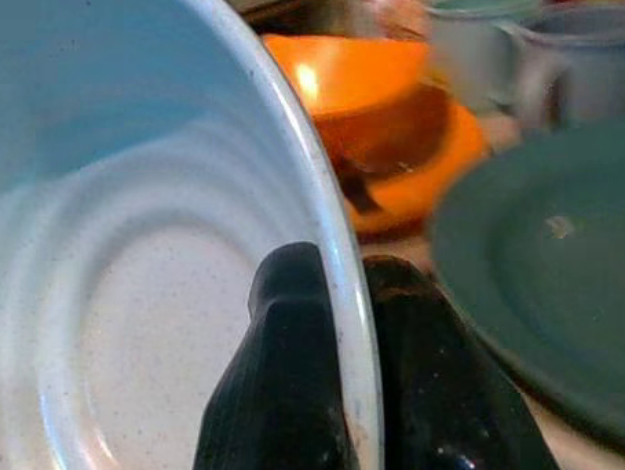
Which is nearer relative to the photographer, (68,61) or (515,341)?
(68,61)

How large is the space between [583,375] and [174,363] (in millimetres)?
127

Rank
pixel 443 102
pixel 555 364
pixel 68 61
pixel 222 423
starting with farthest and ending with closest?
pixel 443 102 > pixel 555 364 > pixel 68 61 > pixel 222 423

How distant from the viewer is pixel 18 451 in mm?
144

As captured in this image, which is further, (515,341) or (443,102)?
(443,102)

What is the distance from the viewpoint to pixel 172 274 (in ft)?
0.439

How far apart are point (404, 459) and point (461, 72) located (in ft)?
1.264

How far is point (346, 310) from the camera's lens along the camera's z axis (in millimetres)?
62

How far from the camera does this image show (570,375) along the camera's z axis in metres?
0.173

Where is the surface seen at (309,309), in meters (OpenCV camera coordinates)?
(0.000, 0.009, 0.068)

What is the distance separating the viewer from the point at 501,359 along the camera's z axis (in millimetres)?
180

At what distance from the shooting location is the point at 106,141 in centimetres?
13.4

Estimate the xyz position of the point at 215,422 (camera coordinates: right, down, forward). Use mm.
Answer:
(-11, 21, 61)

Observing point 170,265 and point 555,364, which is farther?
point 555,364

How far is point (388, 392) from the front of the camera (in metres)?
0.062

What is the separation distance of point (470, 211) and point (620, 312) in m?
0.071

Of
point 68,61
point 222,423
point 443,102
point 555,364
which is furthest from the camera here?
point 443,102

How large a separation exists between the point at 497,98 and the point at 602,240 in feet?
0.611

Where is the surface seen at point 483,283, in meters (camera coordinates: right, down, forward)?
(0.064, 0.018, 0.211)

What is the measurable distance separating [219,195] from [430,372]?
72 mm

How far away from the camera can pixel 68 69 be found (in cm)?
12.0

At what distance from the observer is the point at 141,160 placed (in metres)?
0.132
